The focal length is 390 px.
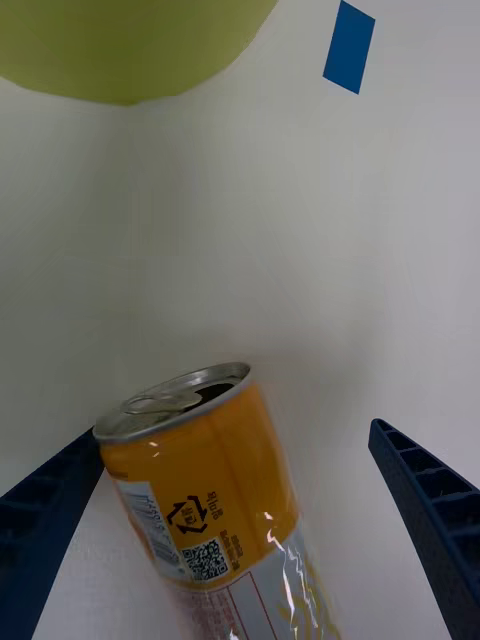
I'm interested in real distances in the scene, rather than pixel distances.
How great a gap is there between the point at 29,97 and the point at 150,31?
5.3cm

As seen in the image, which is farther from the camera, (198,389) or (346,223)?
(346,223)

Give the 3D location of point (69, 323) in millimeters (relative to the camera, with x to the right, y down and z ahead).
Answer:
(-60, 1, 139)

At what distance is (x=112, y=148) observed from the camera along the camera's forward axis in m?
0.144

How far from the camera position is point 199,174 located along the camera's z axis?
0.154m

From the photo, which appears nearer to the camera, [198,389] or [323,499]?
[198,389]

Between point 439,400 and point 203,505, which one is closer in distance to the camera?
point 203,505

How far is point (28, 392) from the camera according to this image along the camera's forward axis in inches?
5.29

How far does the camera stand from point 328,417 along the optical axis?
171 millimetres

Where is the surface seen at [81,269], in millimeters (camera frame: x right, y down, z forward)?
(-56, -18, 140)

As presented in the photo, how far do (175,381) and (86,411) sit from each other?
0.033 metres

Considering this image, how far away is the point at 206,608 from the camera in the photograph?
4.06 inches

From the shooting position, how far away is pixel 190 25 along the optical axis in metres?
0.115

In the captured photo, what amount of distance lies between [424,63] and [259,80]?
0.296 feet

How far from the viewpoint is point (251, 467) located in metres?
0.106

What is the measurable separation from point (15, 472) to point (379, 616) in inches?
6.74

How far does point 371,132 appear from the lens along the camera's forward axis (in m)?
0.179

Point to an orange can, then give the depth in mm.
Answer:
(206, 479), 100 mm
